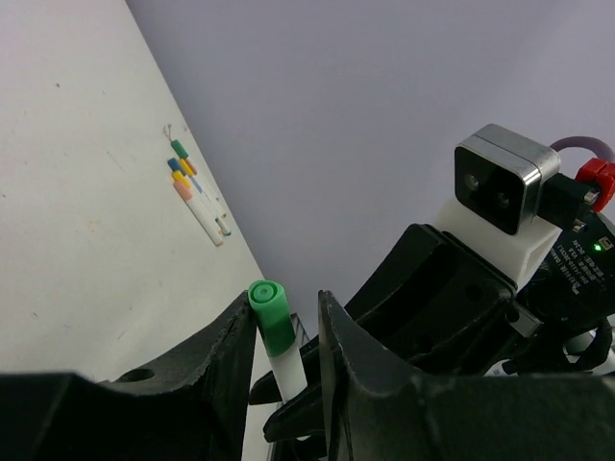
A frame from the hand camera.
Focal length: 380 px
**Tell me the distance from the camera to pixel (x=127, y=226).**
402 mm

**Answer this for the image: pixel (x=135, y=260) closer to the camera than pixel (x=91, y=38)?**
yes

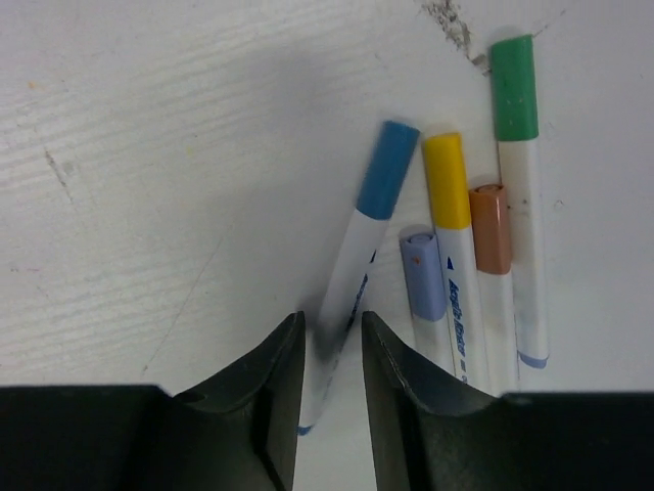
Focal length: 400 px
**Tell me the distance from the camera to pixel (x=276, y=63).**
122 mm

**Answer this for the image: pixel (x=17, y=164) closer to the camera than pixel (x=547, y=342)?**
yes

